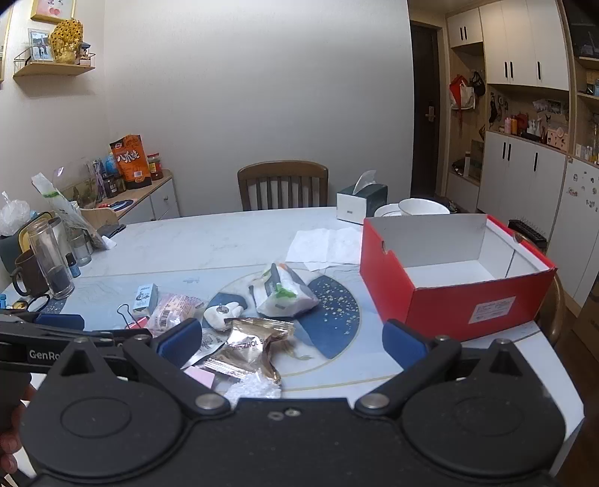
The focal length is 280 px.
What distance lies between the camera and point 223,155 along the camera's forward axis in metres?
1.324

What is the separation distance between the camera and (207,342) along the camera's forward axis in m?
0.369

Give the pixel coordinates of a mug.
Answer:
(27,273)

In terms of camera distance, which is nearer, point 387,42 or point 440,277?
point 440,277

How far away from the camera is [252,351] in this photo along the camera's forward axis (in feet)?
1.036

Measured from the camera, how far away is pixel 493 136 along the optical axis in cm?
187.9

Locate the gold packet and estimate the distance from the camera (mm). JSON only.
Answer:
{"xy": [251, 352], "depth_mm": 315}

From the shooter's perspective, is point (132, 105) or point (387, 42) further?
point (132, 105)

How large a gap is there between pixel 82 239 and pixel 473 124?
3302mm

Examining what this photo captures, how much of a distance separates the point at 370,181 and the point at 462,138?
2679mm

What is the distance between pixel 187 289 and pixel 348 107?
119.2 centimetres

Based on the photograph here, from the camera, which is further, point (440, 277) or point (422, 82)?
point (422, 82)

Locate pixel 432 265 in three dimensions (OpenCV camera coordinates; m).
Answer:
(0.278, 0.018, 0.511)

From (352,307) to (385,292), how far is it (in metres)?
0.071

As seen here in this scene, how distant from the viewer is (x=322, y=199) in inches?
52.91

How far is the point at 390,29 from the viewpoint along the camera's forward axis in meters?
1.010

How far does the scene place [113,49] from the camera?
0.948m

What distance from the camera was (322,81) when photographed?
3.819 feet

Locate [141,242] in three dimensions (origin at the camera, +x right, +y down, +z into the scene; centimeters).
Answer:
(-41.8, -3.6, 68.9)
